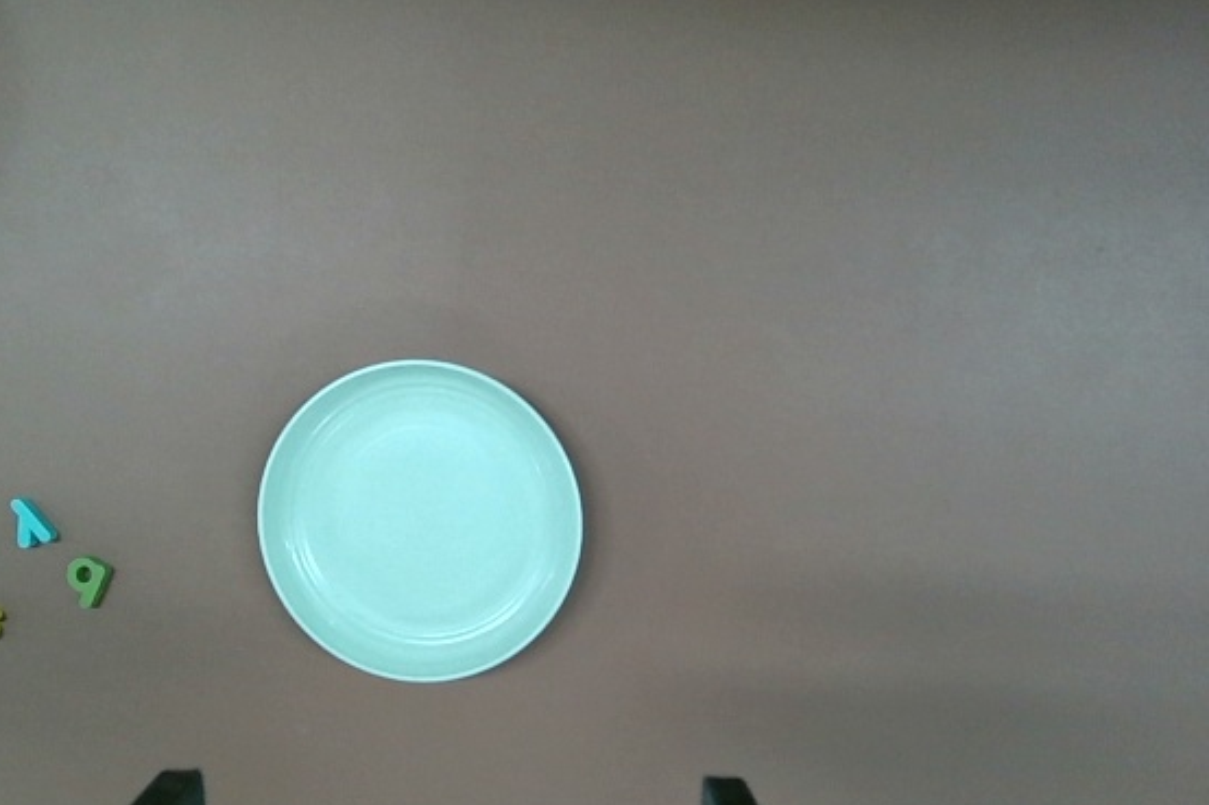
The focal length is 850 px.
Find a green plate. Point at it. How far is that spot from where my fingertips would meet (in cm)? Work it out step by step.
Where the fingertips would meet: at (460, 795), depth ≈ 16.4 cm
Green plate: at (420, 520), depth ≈ 53.4 cm
Forward = object depth - fingertip depth = 53.4 - 16.4 = 37.0 cm
Right of the fingertips ≈ -5.0 cm
Down from the fingertips ≈ -3.9 cm
Straight-line distance = √(forward² + right² + down²) = √(37.0² + (-5.0)² + (-3.9)²) = 37.5 cm
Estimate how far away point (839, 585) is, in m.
0.526
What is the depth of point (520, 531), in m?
0.528
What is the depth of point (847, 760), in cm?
54.0
